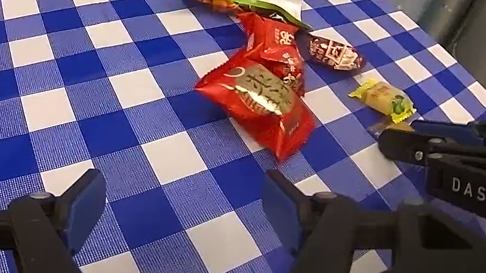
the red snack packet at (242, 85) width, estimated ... 1.4 in.
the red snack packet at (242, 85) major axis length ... 2.7 in.
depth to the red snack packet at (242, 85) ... 8.6 in.
